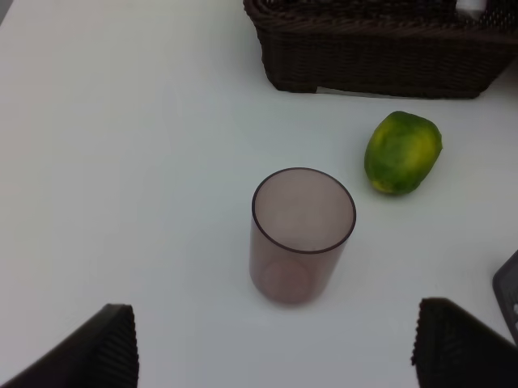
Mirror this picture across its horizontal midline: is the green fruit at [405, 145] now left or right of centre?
Right
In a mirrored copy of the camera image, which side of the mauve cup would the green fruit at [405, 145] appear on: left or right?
Left
